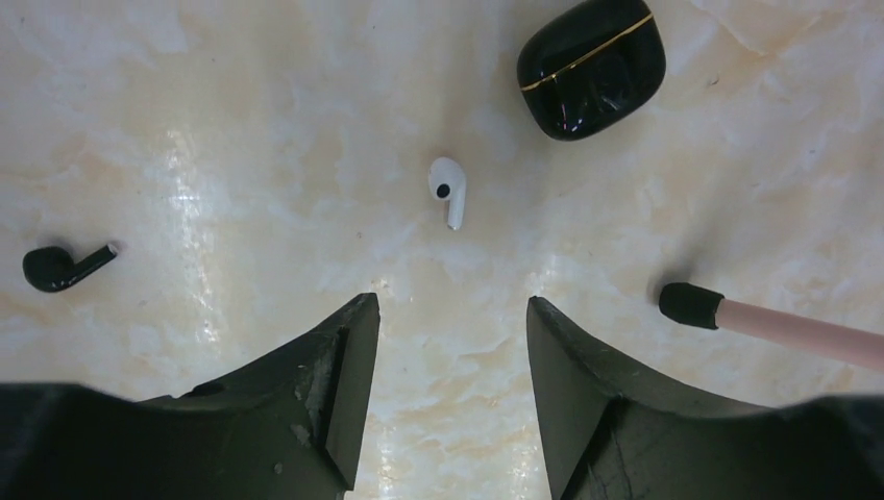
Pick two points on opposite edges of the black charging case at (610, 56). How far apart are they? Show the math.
True size ≈ 5.2 cm
Opposite edges: (527, 103), (657, 30)
Apparent size = √((657 - 527)² + (103 - 30)²) = 149 px
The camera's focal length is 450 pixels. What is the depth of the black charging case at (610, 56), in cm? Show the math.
Depth = focal length · true size / apparent size = 450 · 5.2 / 149 = 15.7 cm
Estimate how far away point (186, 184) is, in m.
0.18
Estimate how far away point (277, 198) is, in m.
0.19
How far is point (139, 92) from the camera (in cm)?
16.5
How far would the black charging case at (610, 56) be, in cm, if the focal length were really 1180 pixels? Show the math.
Depth = focal length · true size / apparent size = 1180 · 5.2 / 149 = 41.2 cm
